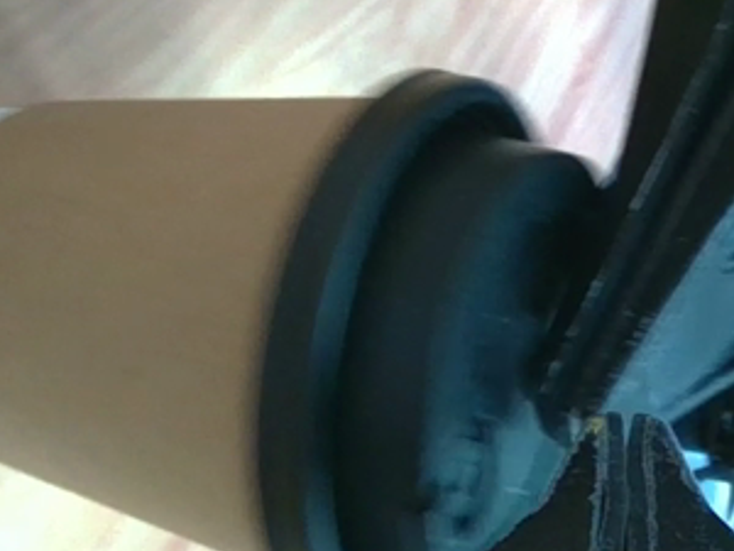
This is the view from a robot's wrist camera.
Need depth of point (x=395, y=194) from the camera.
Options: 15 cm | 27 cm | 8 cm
15 cm
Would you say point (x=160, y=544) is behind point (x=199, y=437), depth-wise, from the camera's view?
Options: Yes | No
Yes
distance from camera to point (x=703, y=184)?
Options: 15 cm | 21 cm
15 cm
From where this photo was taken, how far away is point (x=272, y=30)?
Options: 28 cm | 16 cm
28 cm
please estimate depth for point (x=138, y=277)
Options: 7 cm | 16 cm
16 cm
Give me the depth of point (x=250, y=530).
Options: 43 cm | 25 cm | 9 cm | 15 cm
15 cm
